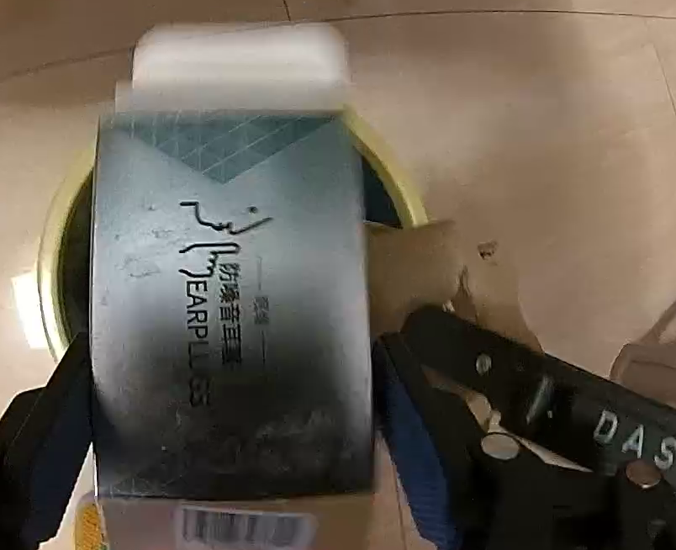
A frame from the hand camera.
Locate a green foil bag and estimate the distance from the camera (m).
I don't see any green foil bag in this image.
Tell me which of point x=132, y=533 and point x=75, y=107 sits nearer to the lens. Reply in plain English.
That would be point x=132, y=533.
I'd like the distance from the camera to the box at x=232, y=301. Report lengths in m. Reply in plain English.
Close to 0.096 metres.
